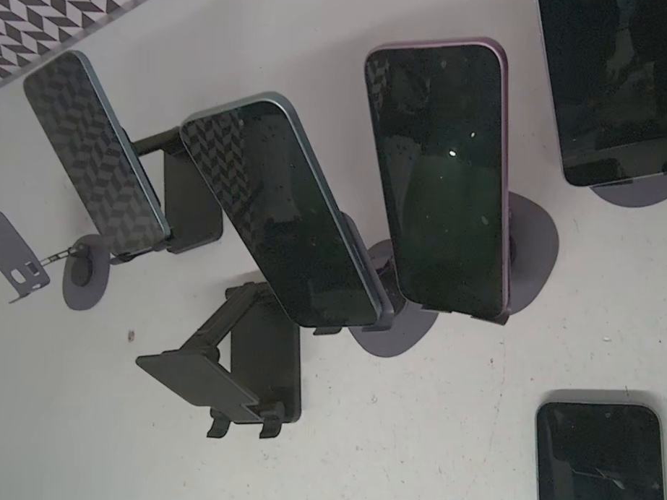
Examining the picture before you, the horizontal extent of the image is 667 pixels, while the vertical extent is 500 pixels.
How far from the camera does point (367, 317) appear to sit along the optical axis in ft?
1.003

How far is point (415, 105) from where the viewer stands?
236 millimetres

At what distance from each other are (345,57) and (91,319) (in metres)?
0.385

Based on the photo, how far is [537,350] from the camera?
0.307 m

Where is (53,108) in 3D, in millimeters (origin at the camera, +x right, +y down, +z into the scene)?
(-216, -101, 406)

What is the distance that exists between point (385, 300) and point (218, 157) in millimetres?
128

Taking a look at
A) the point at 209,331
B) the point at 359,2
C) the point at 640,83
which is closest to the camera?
the point at 640,83

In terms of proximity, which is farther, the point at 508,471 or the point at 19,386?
the point at 19,386

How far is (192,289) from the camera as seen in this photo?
48.3 centimetres

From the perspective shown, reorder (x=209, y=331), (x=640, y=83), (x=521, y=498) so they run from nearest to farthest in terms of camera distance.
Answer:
(x=640, y=83)
(x=521, y=498)
(x=209, y=331)

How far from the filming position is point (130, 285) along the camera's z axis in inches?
21.04

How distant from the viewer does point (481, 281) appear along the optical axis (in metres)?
0.271

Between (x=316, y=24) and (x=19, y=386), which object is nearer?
(x=316, y=24)

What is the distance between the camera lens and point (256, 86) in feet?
1.613

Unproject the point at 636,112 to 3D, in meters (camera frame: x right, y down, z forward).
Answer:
(0.152, -0.064, 0.237)

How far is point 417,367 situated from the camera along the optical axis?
1.138 feet

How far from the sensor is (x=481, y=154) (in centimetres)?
23.3

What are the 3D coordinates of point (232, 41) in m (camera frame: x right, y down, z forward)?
(-0.099, -0.196, 0.521)

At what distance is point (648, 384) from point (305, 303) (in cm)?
21.4

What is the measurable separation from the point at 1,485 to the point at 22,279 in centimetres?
25.7

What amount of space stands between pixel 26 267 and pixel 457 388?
441 millimetres

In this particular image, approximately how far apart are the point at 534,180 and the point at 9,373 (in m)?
0.646

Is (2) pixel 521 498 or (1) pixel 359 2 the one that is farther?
(1) pixel 359 2
